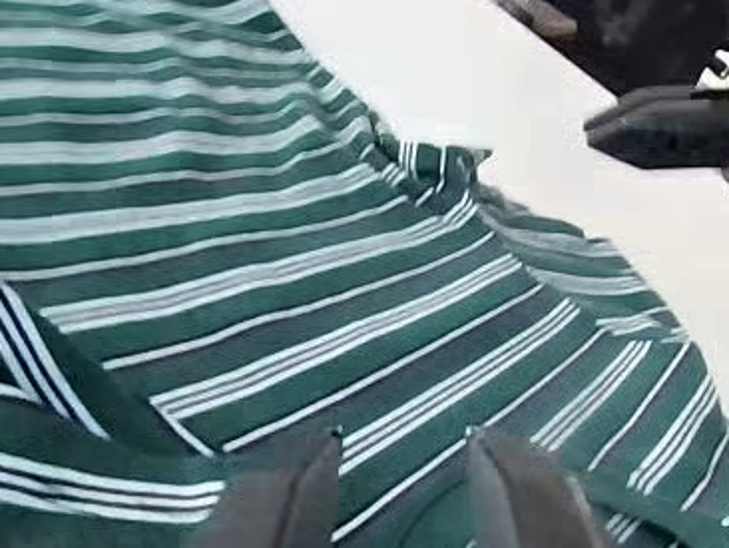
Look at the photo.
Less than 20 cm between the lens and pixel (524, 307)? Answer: nope
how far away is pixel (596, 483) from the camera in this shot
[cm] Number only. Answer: 20.0
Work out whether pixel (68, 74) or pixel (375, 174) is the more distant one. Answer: pixel (375, 174)
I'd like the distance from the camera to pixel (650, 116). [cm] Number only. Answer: 30.1
